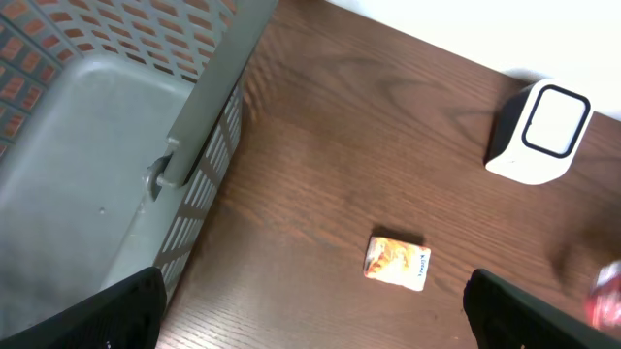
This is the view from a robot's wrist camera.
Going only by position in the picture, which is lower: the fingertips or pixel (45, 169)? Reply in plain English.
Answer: The fingertips are lower in the picture.
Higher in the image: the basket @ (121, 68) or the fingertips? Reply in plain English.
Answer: In the image, the basket @ (121, 68) appears higher than the fingertips.
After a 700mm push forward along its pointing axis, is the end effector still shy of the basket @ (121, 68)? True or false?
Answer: False
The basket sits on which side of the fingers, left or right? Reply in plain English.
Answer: For the basket, it's left.
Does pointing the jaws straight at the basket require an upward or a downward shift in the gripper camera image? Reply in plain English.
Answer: The answer is up.
